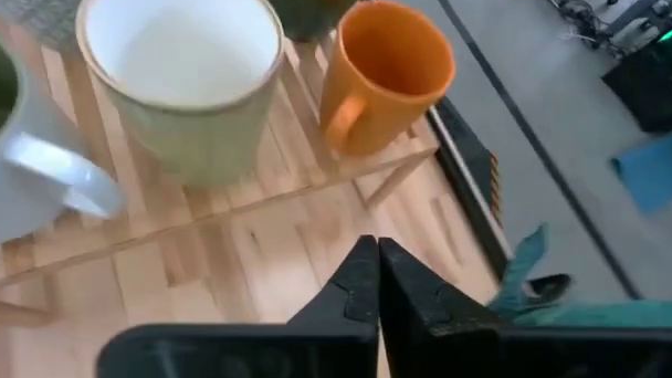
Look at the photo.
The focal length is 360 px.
- Can you tell how far point (255, 273) is from the camera? No need to be exact.
- 435 millimeters
- For this image, determine the depth of point (387, 123). No need to be exact.
- 264 millimeters
- ok so the orange mug at (384, 72) and the cream mug at (186, 79), which one is further away from the camera in this shot
- The orange mug
- Say the depth of point (53, 298). No need to be exact.
- 376 millimeters
- From where this photo was taken, how far away is point (513, 10)? No need to be exact.
- 2413 millimeters
- Please tell me whether point (354, 188) or point (75, 280) is farther from the camera.
- Point (354, 188)
